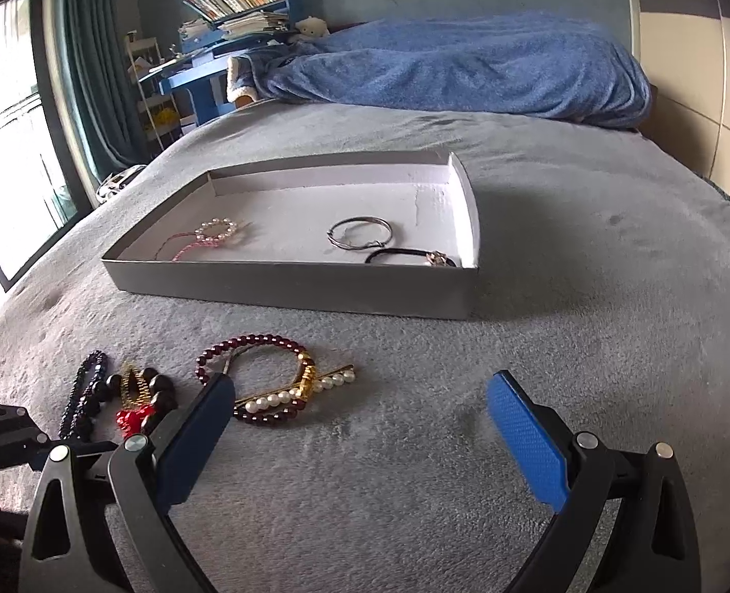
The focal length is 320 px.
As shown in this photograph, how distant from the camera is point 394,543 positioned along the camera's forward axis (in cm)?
9.0

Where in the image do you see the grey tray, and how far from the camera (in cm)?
(289,286), 17.4 cm

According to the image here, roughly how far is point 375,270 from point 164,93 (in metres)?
1.89

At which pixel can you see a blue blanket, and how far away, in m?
(465, 66), 0.700 m

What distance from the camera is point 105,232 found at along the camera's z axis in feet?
1.07

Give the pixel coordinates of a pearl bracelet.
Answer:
(214, 232)

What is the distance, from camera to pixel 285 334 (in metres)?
0.18

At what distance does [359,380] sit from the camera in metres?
0.15

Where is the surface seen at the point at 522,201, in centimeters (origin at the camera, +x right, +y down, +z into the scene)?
(15.9, -9.4, 27.9)

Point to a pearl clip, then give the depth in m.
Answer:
[273, 400], 0.139 m

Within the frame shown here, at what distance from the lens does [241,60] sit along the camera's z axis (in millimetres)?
791

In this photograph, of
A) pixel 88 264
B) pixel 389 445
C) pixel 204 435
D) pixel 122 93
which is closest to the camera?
pixel 204 435

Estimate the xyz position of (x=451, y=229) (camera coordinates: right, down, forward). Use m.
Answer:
(0.068, -0.052, 0.237)

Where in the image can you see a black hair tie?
[414,257]

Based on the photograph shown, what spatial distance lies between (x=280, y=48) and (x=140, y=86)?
1269 mm

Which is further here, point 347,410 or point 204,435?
point 347,410

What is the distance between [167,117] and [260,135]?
1768mm

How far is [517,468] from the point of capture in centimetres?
10.6

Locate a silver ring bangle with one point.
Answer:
(360, 232)

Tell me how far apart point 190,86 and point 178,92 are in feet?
1.49

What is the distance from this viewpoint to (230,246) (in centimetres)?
25.4

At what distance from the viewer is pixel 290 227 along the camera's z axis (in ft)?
0.87
